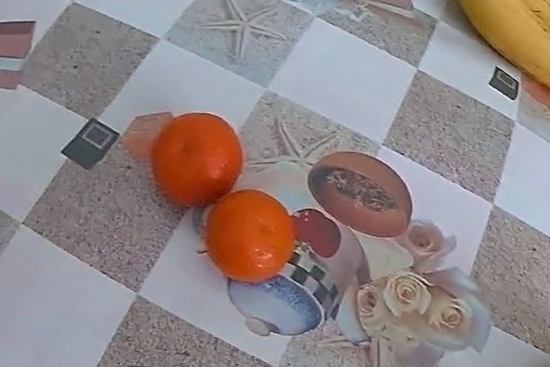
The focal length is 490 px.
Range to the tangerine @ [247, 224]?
183 mm

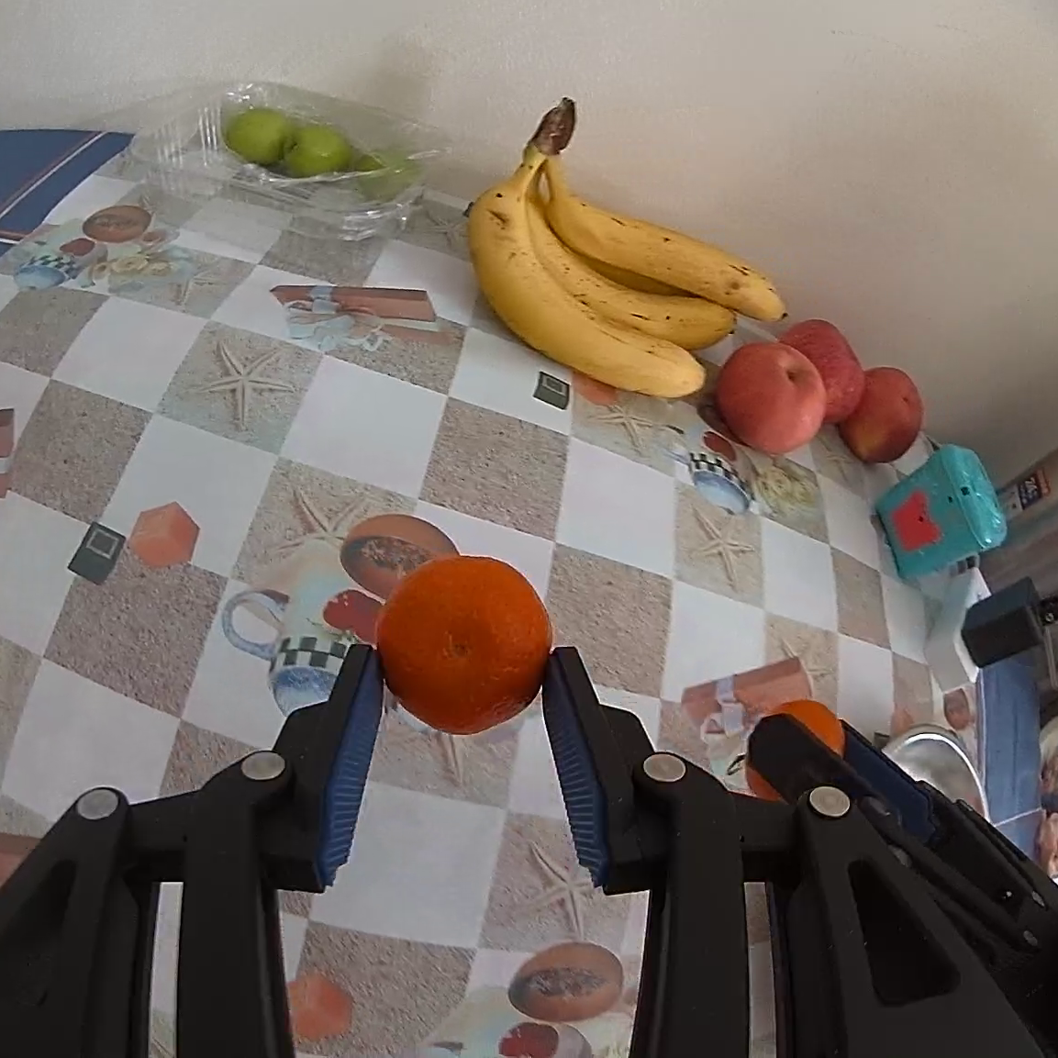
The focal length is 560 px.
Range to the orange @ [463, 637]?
108 mm

